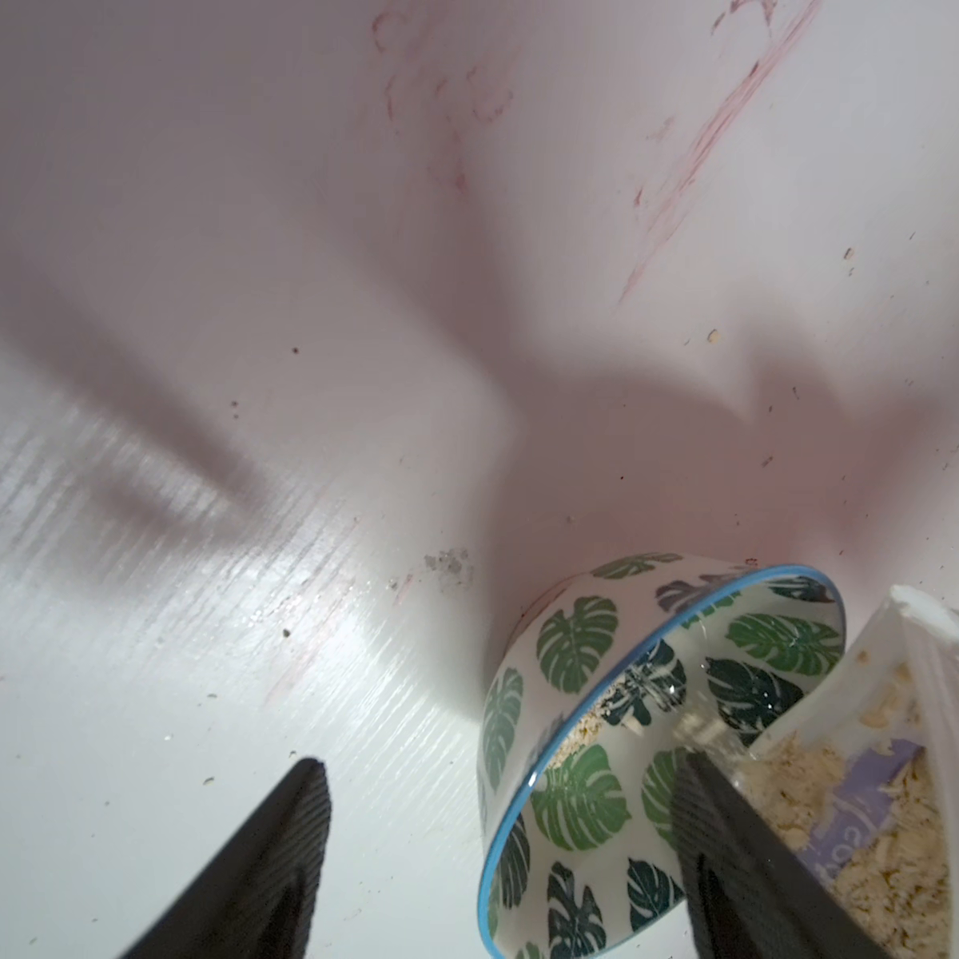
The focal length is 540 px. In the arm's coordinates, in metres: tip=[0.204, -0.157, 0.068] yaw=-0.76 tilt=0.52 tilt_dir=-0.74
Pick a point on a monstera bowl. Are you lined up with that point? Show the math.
Monstera bowl: at (626, 664)
Spot straight below the gripper: (391, 593)
Gap right in the image: about 0.029 m
Gap up in the image: about 0.010 m (as if seen from straight overhead; perspective puts the point's pixel below the landing spot)
Image right, in the arm's axes = (cos(yaw), sin(yaw)) = (cos(-0.76), sin(-0.76)) = (0.725, -0.689)
Image up, in the arm's axes = (-sin(yaw), cos(yaw)) = (0.689, 0.725)
Move = gap right * image right + gap up * image up = 0.029 * (0.725, -0.689) + 0.010 * (0.689, 0.725) = (0.028, -0.013) m
Target = tip + move = (0.204, -0.157) + (0.028, -0.013) = (0.232, -0.170) m
Distance to move = sqrt(0.028^2 + (-0.013)^2) = 0.031 m
Lined up (within 0.02 m)? 0.031 >= 0.02, so no
